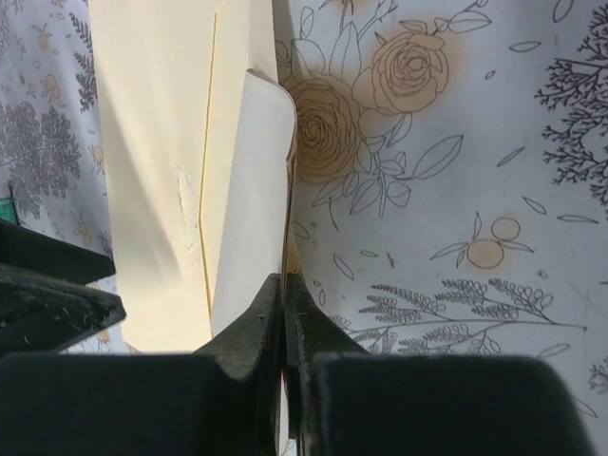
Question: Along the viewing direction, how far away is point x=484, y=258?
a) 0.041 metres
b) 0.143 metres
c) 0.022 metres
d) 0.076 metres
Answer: b)

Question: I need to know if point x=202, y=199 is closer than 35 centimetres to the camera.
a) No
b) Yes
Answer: b)

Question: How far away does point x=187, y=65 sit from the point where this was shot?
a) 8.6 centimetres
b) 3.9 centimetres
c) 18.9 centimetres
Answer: c)

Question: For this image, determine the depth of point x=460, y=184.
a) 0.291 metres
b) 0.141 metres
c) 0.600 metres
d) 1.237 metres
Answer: b)

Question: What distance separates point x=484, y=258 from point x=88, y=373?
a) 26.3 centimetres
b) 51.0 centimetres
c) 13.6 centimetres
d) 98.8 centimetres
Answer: c)

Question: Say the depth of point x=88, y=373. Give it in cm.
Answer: 3.2 centimetres

